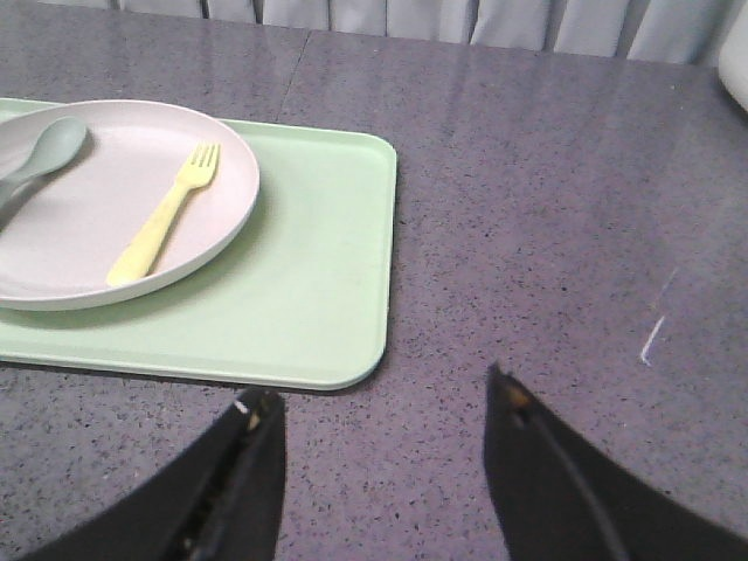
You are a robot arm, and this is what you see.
(1) How far forward, along the gripper's axis, is the light-green tray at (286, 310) from the tips of the jaws, in m?
Solution: 0.232 metres
(2) Give the along-axis distance from the fingertip plane to the fork. Use m.
Solution: 0.356 metres
(3) Does the end effector need a leftward or rightward shift to align with the plate at (63, 239)?
Solution: Left
(4) What is the lateral distance, with direction, from the gripper tips to the light-green tray, in m?
Solution: Left: 0.057 metres
